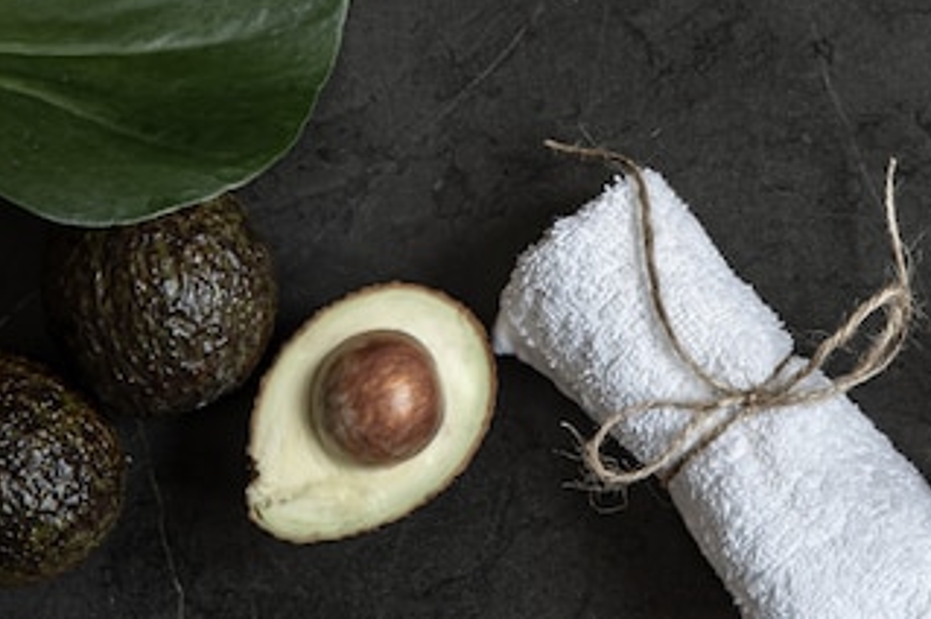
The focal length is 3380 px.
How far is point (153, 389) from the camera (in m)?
1.19
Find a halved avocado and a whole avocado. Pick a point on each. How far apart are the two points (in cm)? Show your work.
Halved avocado: at (319, 459), depth ≈ 120.2 cm
Whole avocado: at (161, 308), depth ≈ 118.0 cm
Gap across the image ≈ 7.7 cm
Depth gap = 120.2 - 118.0 = 2.2 cm
Total distance = √(gap across the image² + depth gap²) = √(7.7² + 2.2²) = 8.0 cm
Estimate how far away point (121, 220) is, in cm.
117.8
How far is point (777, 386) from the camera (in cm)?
120.6
